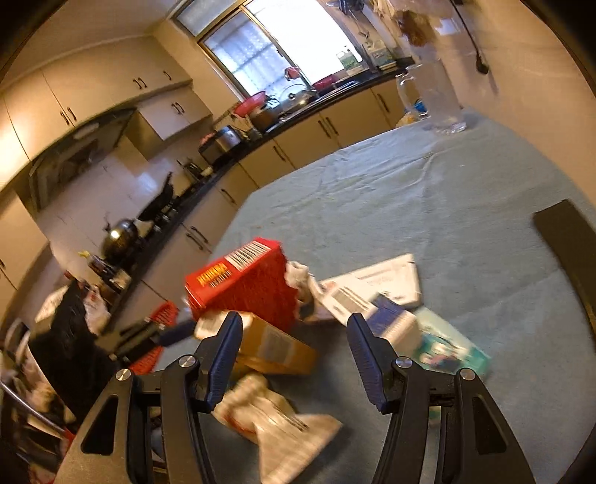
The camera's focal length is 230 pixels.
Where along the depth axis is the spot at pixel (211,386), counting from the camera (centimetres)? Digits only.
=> 6.7
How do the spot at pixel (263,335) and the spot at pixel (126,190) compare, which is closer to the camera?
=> spot at pixel (263,335)
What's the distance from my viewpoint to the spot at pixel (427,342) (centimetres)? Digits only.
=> 13.3
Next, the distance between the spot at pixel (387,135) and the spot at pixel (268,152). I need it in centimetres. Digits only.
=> 120.7
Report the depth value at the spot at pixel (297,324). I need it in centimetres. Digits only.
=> 24.3
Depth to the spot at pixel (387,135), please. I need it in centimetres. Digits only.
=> 46.5
